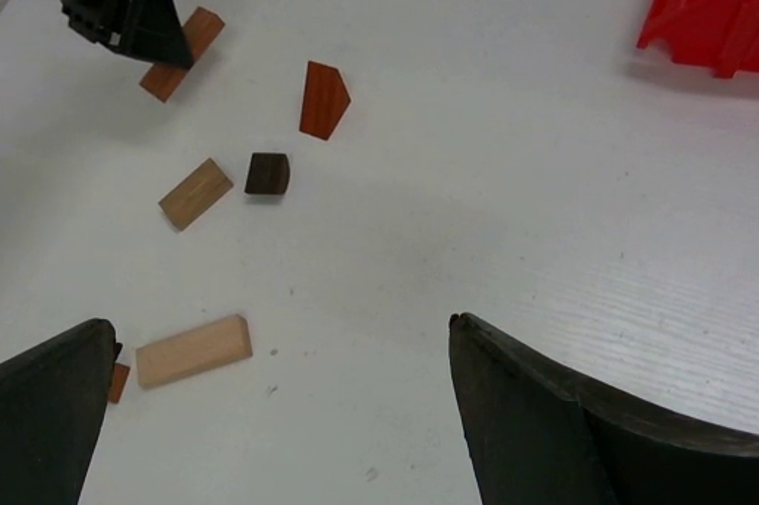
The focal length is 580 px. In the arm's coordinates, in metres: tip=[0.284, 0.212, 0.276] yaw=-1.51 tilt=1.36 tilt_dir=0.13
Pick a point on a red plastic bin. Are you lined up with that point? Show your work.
Red plastic bin: pixel (709, 6)
Where the gripper would land if lowered vertically: (426, 455)
Error right in the picture ≈ 0.205 m
Error up in the picture ≈ 0.232 m
Picture right, in the arm's axes = (cos(yaw), sin(yaw)) = (cos(-1.51), sin(-1.51)) = (0.061, -0.998)
Picture up, in the arm's axes = (-sin(yaw), cos(yaw)) = (0.998, 0.061)
Move = error right × picture right + error up × picture up = 0.205 × (0.061, -0.998) + 0.232 × (0.998, 0.061) = (0.244, -0.190) m
Goal = tip + move = (0.284, 0.212) + (0.244, -0.190) = (0.528, 0.022) m
Length of the move = √(0.244² + (-0.190)²) = 0.309 m
Lined up (within 0.02 m)? 0.309 ≥ 0.02, so no
